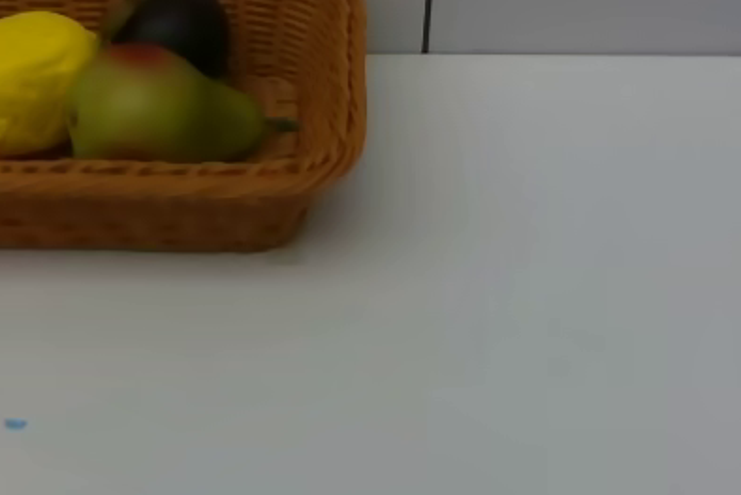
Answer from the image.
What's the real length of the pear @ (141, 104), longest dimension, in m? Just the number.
0.094

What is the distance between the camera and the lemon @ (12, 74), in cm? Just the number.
53.2

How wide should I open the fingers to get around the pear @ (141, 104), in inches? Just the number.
1.9

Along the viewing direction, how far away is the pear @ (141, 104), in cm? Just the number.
50.8

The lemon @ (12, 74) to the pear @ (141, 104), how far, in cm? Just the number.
7.1

